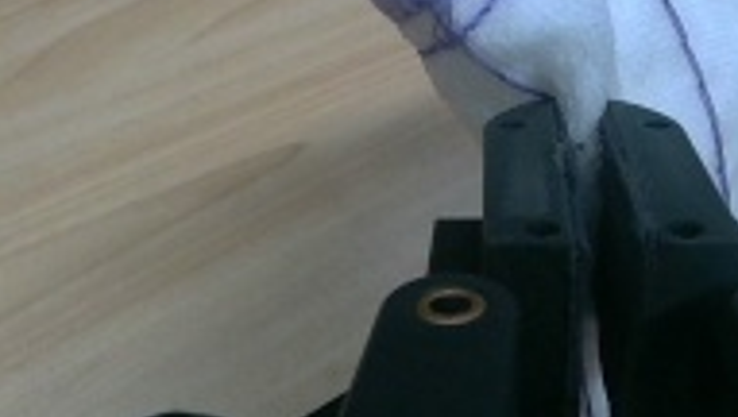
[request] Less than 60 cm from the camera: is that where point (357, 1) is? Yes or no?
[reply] Yes.
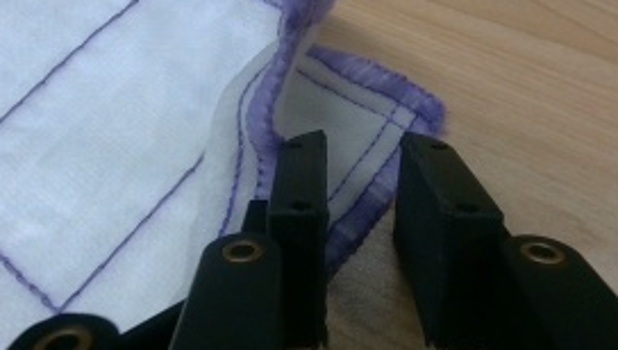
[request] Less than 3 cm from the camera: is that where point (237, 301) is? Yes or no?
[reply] No.
